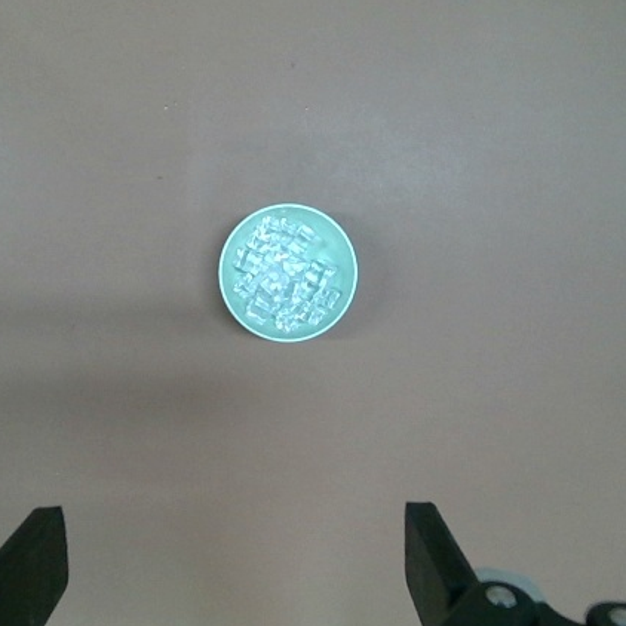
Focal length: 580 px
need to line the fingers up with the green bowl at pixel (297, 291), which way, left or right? Right.
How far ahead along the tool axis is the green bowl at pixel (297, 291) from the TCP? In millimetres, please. 428 millimetres.
